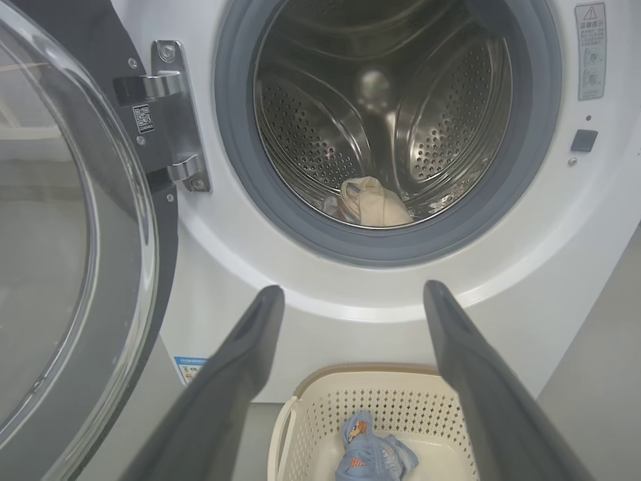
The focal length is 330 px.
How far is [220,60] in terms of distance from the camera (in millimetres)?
277

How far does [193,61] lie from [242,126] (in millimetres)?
64

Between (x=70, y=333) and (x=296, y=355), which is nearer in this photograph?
(x=70, y=333)

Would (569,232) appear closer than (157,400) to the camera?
Yes

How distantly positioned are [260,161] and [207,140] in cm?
5.1

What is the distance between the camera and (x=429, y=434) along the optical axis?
0.464 m

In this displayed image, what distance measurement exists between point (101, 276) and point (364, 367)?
0.326m

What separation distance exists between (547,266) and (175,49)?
42.7 centimetres

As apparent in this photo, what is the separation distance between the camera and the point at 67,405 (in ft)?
0.745

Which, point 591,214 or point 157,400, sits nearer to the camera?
point 591,214

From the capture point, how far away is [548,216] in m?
0.321

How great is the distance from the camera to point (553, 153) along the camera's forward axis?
288 mm

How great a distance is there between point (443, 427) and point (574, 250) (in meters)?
0.311

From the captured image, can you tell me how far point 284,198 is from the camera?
35.3cm

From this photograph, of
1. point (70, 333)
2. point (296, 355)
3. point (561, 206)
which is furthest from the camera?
point (296, 355)

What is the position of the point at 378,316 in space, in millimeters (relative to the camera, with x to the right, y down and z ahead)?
(74, 97, 406)

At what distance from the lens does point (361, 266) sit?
0.385 m

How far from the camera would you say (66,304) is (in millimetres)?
232

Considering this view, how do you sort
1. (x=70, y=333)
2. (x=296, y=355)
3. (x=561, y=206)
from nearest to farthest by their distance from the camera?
(x=70, y=333) < (x=561, y=206) < (x=296, y=355)

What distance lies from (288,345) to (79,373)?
0.243 metres

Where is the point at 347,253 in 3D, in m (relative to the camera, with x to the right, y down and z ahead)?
(0.032, 0.016, 0.377)

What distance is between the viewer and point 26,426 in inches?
8.32

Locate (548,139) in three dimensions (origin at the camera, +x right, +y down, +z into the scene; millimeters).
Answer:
(218, -96, 280)
